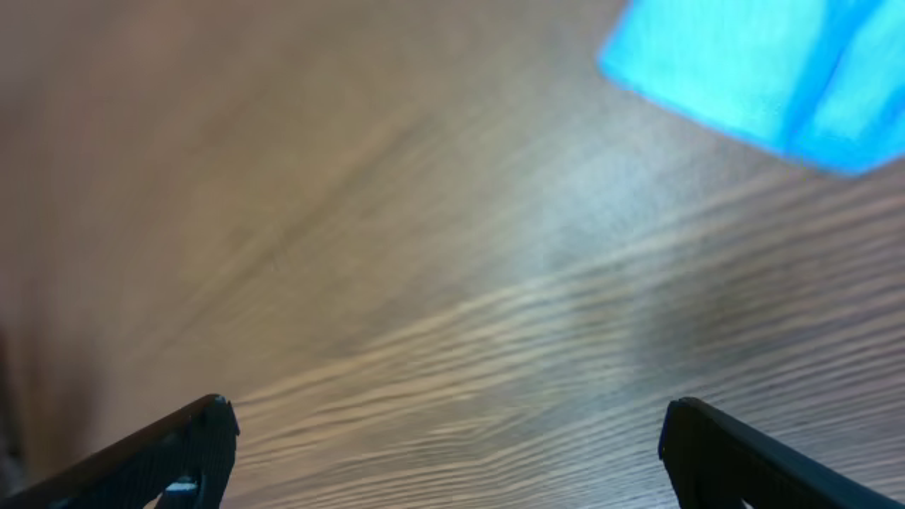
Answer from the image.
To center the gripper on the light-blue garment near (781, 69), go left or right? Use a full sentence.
Relative to my fingers, the light-blue garment near (781, 69) is on my right.
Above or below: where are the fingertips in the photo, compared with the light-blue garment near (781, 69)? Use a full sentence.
In the photo, the fingertips are below the light-blue garment near (781, 69).
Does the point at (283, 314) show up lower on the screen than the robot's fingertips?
No.
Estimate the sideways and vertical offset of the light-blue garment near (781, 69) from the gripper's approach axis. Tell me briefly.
You'd move 15.3 cm right and 6.1 cm up.
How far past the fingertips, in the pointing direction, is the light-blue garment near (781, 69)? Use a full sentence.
The approach depth from the fingertips to the light-blue garment near (781, 69) is about 15.5 cm.
